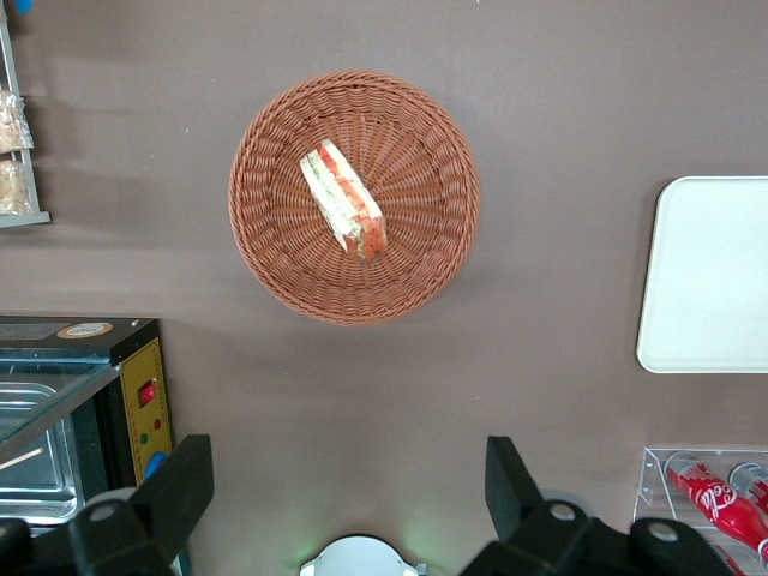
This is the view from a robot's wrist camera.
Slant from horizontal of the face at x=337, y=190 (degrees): 47
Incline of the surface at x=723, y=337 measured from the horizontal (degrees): 1
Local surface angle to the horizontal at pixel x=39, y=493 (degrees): 3
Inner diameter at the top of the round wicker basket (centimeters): 27.3
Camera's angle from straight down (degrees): 14
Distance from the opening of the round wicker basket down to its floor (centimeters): 4.7
